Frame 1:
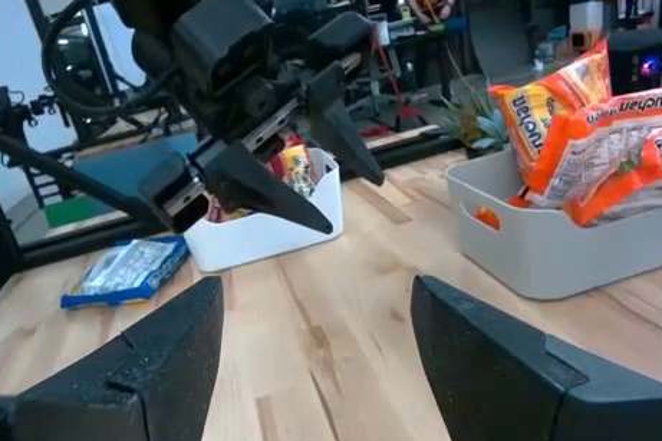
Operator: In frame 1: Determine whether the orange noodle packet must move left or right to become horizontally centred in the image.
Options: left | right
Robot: left
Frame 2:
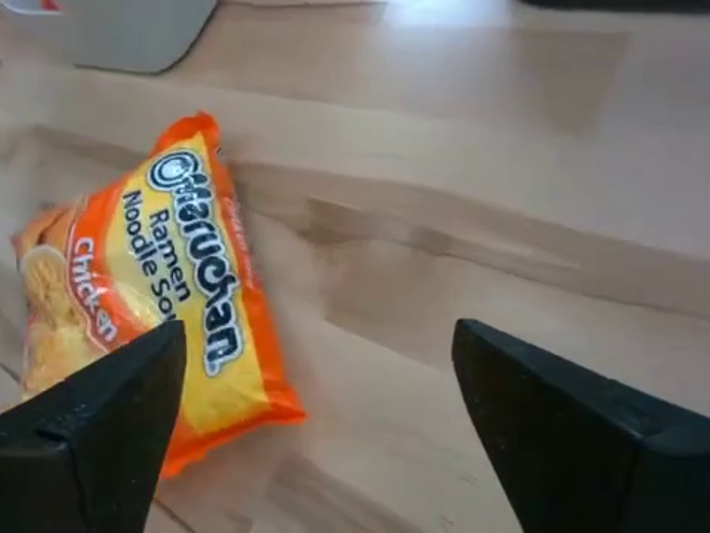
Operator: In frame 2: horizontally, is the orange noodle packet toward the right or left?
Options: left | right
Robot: left
